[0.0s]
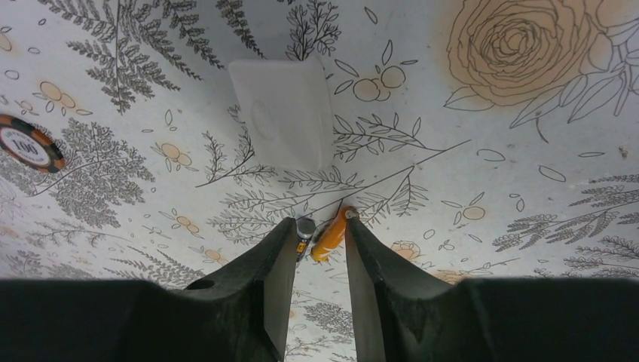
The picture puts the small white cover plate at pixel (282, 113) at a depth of 126mm.
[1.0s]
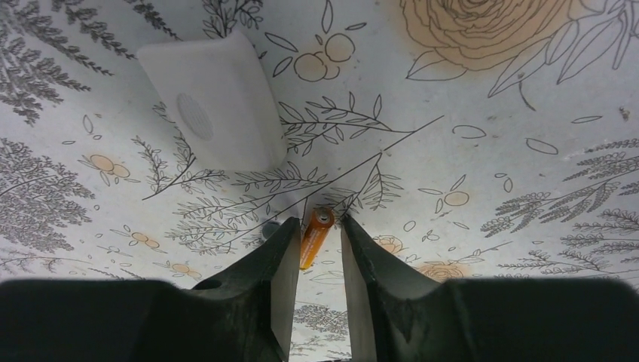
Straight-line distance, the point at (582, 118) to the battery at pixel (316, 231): 102mm.
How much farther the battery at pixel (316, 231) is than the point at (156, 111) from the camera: 29mm.
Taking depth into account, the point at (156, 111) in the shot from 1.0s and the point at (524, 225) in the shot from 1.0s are 151mm apart.
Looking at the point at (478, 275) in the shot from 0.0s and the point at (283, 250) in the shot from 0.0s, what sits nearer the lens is the point at (283, 250) in the shot from 0.0s.
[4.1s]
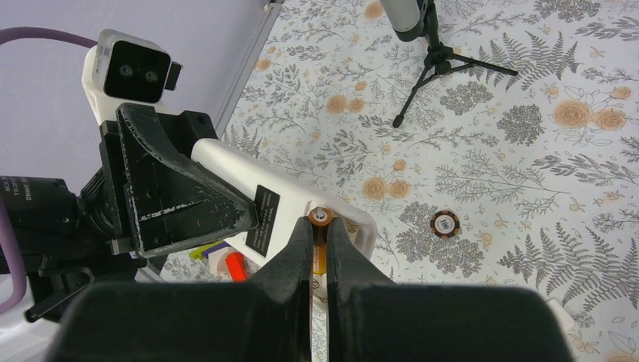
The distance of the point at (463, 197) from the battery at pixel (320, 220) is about 389mm.
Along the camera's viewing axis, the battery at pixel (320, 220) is 136mm out.
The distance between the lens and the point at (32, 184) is 229mm.
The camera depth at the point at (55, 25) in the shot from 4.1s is 507mm.
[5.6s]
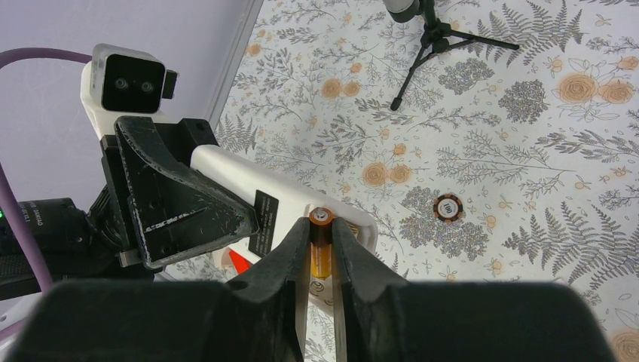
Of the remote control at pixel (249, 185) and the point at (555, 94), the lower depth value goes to the remote control at pixel (249, 185).
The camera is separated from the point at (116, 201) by 210mm.
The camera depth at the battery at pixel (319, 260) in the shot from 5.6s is 150mm.
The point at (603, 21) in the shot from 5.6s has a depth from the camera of 417mm.
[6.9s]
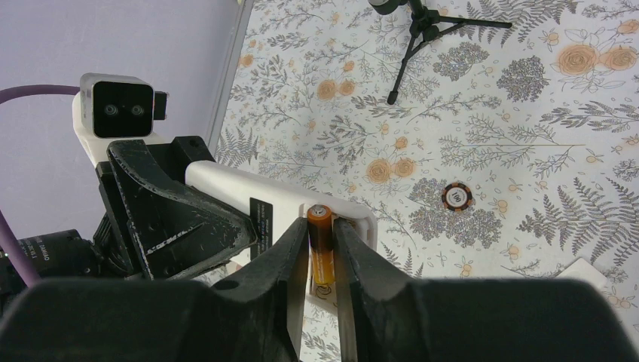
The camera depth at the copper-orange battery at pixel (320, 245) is 144mm.
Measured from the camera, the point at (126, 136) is 243mm away.
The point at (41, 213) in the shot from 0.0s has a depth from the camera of 248mm.
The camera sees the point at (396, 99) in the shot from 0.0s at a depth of 118mm.
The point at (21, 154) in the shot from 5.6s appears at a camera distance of 519mm.
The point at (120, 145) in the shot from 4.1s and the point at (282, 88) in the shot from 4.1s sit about 496mm from each other.
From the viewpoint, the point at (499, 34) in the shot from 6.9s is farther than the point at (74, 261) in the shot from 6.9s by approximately 213mm.
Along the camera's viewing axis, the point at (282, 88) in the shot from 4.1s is 676mm out.
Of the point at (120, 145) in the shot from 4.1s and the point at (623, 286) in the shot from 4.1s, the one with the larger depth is the point at (623, 286) in the shot from 4.1s.
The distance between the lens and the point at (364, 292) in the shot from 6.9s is 68mm.
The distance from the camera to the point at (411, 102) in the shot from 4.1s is 541mm.
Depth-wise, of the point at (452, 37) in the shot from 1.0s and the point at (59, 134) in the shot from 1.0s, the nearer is the point at (452, 37) in the shot from 1.0s.
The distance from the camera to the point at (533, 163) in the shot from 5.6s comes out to 425mm.
